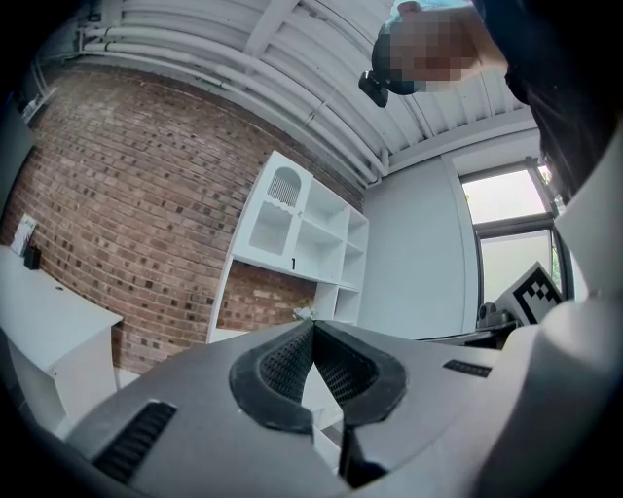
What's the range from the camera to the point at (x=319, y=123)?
111.5 centimeters.

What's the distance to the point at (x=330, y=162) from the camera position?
156.8 centimeters.

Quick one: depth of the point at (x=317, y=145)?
140.4 centimeters.

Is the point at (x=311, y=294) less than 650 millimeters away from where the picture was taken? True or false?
False.

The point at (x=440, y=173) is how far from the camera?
114.2 centimeters.

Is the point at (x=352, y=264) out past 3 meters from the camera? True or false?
False.

